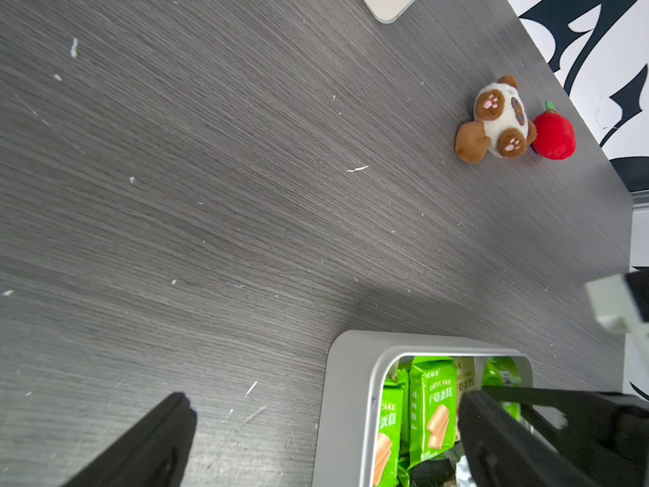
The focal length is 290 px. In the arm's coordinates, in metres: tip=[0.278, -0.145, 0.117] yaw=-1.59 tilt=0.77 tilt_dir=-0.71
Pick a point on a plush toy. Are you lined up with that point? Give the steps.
Plush toy: pixel (502, 131)
Spot straight below the gripper: (232, 349)
Error right in the image ≈ 0.269 m
Error up in the image ≈ 0.188 m
Image right, in the arm's axes = (cos(yaw), sin(yaw)) = (cos(-1.59), sin(-1.59)) = (-0.019, -1.000)
Image up, in the arm's axes = (-sin(yaw), cos(yaw)) = (1.000, -0.019)
Move = error right × image right + error up × image up = 0.269 × (-0.019, -1.000) + 0.188 × (1.000, -0.019) = (0.183, -0.273) m
New position = tip + move = (0.278, -0.145) + (0.183, -0.273) = (0.461, -0.418) m
Distance to move = √(0.183² + (-0.273)²) = 0.329 m
Lined up (within 0.02 m)? 0.329 ≥ 0.02, so no
